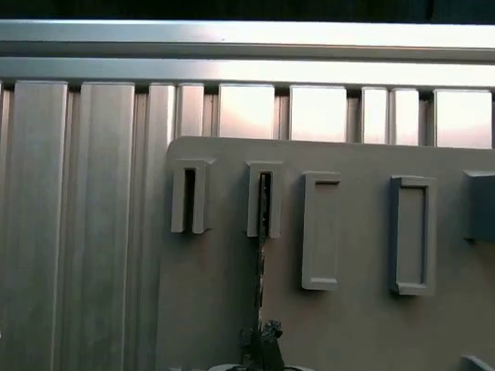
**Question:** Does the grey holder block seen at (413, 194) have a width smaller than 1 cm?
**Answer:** No.

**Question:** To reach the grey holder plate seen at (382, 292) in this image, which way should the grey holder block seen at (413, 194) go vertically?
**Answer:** Down.

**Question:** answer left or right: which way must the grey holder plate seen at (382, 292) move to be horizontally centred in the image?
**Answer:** Left.

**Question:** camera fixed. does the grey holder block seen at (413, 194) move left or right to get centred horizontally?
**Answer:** Left.

